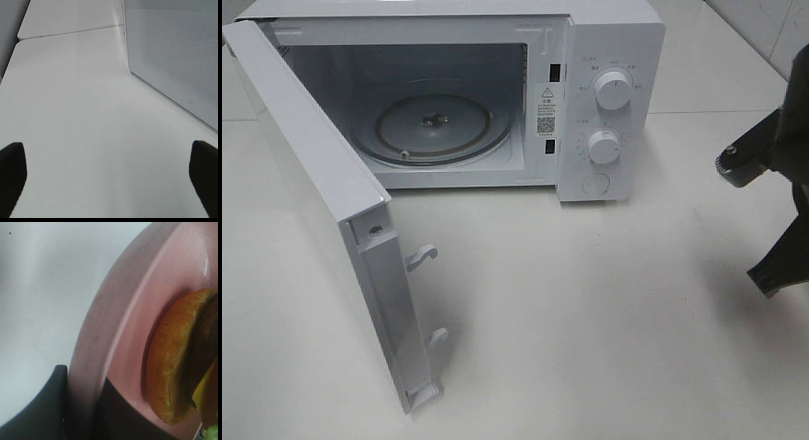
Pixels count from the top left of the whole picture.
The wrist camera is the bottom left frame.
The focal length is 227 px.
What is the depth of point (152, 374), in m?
0.16
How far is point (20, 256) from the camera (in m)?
0.22
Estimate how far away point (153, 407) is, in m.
0.16
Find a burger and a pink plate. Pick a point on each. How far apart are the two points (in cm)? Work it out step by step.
Burger: pixel (179, 357), depth ≈ 14.3 cm
Pink plate: pixel (99, 327), depth ≈ 8.2 cm
Offset in the image plane ≈ 5.9 cm
Depth offset = 14.3 - 8.2 = 6.1 cm
Total distance = sqrt(offset in the image plane^2 + depth offset^2) = sqrt(5.9^2 + 6.1^2) = 8.5 cm
